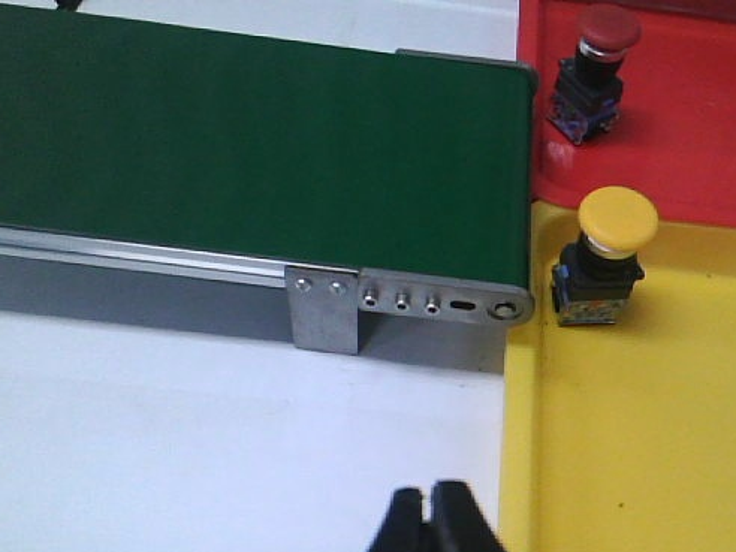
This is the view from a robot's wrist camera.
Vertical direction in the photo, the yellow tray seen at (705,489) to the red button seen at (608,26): up.
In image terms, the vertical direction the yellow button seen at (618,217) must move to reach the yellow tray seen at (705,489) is down.
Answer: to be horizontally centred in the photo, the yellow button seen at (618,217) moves left.
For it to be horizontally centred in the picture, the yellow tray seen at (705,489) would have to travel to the left.
